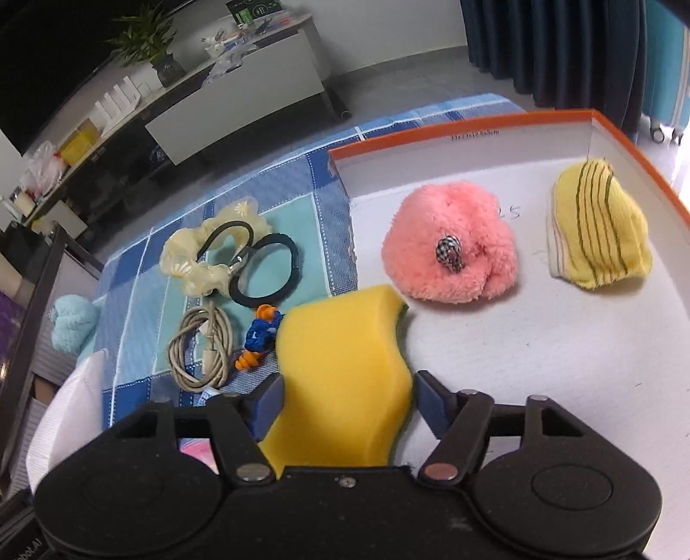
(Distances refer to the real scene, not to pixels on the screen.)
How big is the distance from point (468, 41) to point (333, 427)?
1614mm

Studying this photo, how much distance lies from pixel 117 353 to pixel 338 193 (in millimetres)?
266

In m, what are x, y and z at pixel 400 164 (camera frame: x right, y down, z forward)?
(0.040, -0.104, 0.225)

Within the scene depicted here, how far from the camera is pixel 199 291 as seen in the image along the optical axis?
0.732 feet

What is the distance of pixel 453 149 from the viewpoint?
21.2cm

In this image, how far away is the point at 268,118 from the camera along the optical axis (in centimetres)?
128.2

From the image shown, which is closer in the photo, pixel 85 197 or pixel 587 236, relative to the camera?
pixel 587 236

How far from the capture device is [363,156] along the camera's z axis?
22.0cm

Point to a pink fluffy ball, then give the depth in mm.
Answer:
(453,249), 142 mm

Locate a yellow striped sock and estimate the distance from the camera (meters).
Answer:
(600,228), 0.125 meters

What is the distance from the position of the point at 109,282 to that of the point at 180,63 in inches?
46.24

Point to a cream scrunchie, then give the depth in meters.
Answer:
(194, 254), 0.229 meters

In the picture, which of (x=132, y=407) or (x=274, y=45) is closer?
(x=132, y=407)

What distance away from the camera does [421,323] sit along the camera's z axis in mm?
179

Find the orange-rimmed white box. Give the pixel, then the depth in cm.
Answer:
(561, 344), 14.5 cm

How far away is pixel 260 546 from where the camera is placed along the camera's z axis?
37mm

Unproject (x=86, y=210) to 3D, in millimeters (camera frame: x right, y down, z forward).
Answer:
(-1242, -434, 1111)

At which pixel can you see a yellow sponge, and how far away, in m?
(341,371), 0.126 m

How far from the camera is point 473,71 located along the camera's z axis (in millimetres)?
1097

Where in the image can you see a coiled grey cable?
(203,344)

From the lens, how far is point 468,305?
0.175 m

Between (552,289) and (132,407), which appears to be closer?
(552,289)

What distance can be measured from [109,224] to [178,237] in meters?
1.615
